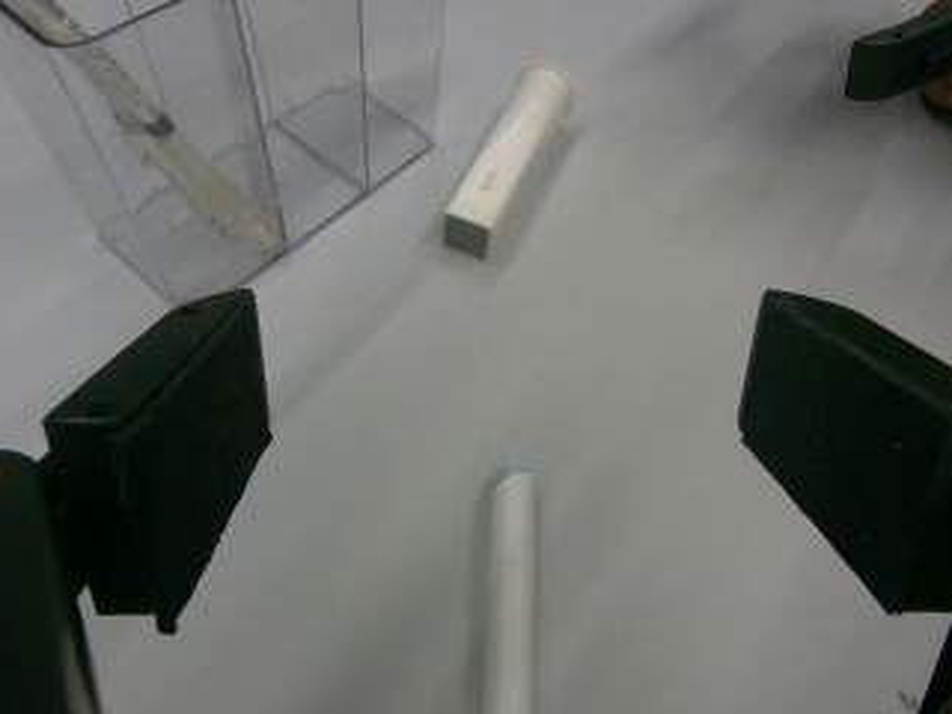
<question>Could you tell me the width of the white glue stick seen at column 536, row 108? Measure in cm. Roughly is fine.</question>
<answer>2</answer>
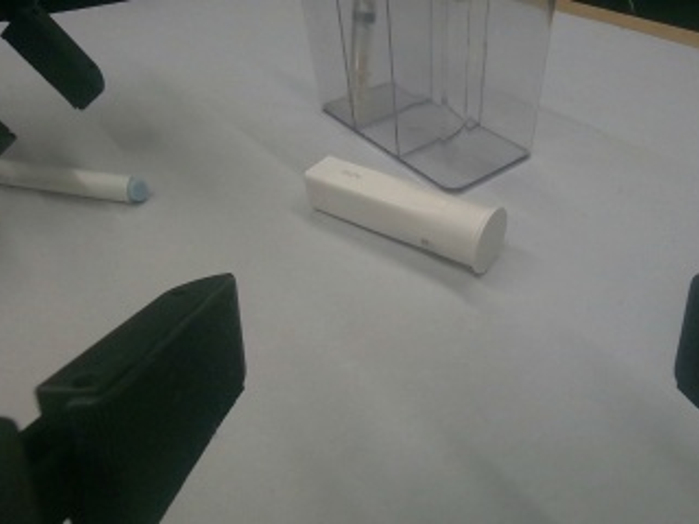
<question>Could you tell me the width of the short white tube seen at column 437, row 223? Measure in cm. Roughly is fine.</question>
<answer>2</answer>
